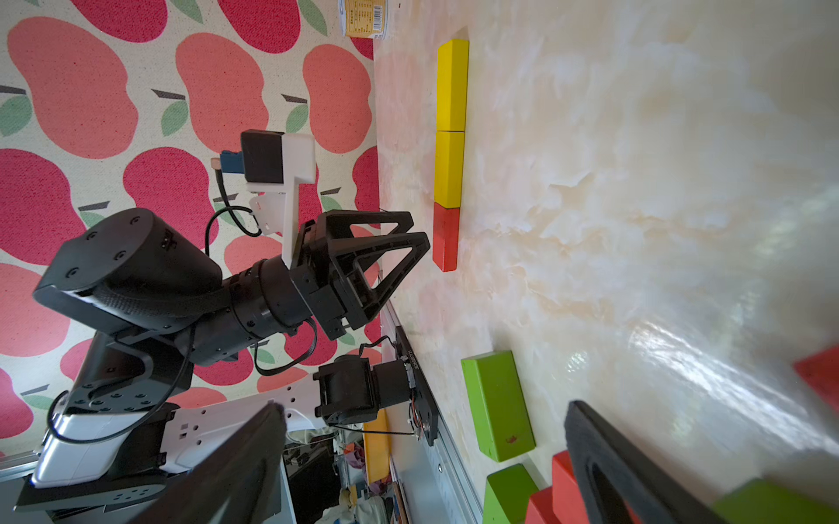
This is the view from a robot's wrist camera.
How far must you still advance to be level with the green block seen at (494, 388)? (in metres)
0.079 m forward.
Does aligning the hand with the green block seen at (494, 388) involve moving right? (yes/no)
Yes
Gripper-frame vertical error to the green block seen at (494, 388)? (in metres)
Move the gripper 0.079 m down.
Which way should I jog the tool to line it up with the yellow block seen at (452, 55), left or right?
Right.
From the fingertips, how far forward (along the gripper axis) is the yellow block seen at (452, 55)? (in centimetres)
Still 19.8 cm.
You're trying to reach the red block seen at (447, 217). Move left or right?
From what I can see, right.
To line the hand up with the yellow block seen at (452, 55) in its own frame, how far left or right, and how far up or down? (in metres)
You'd move 0.021 m right and 0.113 m up.
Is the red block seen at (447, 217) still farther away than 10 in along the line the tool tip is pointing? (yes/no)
No
